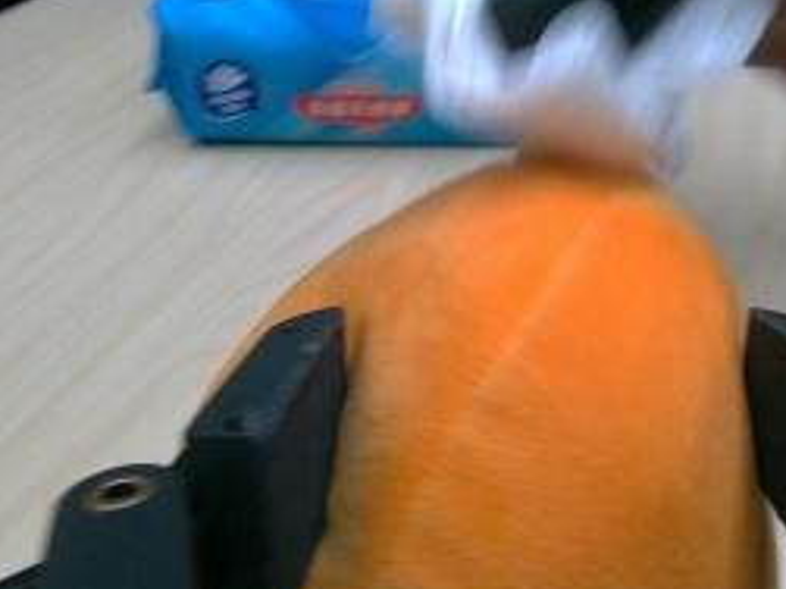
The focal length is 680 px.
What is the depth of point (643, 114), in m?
0.107
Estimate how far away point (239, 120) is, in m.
0.328
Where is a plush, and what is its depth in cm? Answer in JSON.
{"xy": [543, 552], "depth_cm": 7.4}
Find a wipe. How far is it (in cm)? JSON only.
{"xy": [584, 89], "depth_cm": 10.1}
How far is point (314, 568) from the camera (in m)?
0.077
